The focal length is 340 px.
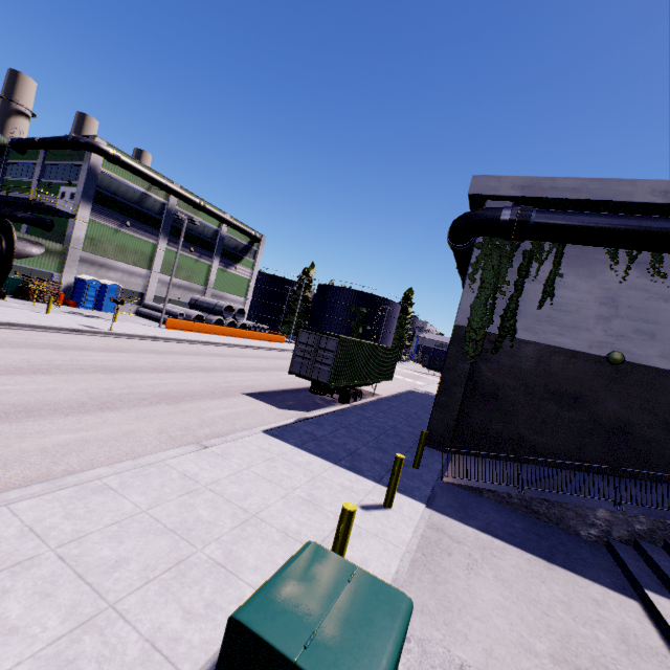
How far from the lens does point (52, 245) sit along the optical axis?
28.6 meters

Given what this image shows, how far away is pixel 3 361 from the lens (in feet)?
37.7

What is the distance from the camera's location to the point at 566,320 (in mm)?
12078

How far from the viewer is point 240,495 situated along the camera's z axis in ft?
21.3

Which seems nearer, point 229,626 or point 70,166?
point 229,626

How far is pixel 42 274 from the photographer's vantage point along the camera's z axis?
93.6 ft

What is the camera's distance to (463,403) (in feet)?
43.4

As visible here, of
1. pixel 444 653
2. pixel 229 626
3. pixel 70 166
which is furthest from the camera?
pixel 70 166

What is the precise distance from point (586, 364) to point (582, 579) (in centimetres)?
744

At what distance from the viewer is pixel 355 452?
1046 cm

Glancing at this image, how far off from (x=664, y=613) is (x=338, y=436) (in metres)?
8.22

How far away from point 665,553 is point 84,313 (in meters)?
35.0

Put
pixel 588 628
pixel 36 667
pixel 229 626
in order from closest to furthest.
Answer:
1. pixel 229 626
2. pixel 36 667
3. pixel 588 628

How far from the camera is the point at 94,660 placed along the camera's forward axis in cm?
315

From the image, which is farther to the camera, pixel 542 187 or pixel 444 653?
pixel 542 187

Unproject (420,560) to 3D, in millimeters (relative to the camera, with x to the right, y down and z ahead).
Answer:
(1515, 4006, 5949)

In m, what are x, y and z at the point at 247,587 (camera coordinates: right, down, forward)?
(-1.15, 3.32, 4.39)

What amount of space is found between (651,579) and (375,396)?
56.3ft

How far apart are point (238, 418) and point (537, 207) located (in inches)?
534

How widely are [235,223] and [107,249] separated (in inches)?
619

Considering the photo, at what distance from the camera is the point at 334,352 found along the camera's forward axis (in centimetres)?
1524

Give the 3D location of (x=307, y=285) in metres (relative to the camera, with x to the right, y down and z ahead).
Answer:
(-5.89, -10.56, 71.12)
